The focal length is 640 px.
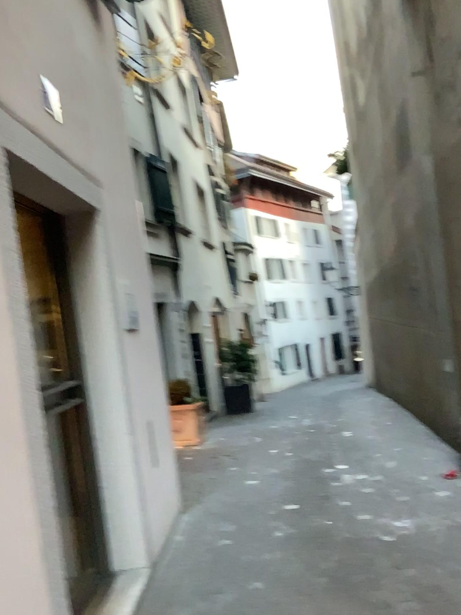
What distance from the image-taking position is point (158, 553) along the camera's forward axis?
3.94 m

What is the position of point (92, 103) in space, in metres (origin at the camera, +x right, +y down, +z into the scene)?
(-0.82, -1.22, 3.85)

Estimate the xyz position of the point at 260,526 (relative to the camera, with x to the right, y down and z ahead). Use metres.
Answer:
(0.20, 1.48, 4.32)

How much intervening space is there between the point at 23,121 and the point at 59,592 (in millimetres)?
1760

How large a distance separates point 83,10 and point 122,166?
100 cm

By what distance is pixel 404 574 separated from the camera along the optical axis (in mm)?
3238

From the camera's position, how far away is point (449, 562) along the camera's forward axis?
3300mm

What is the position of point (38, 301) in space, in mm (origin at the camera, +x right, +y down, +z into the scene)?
(-1055, -32, 3545)

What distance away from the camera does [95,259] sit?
3.66 m

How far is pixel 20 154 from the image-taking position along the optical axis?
2470 mm

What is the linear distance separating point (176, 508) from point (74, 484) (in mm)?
1228

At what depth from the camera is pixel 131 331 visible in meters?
4.04

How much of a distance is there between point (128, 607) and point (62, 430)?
3.31ft

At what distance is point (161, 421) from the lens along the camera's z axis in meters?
4.49

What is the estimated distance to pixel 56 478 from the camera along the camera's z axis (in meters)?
3.40

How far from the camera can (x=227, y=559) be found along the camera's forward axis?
3.78m
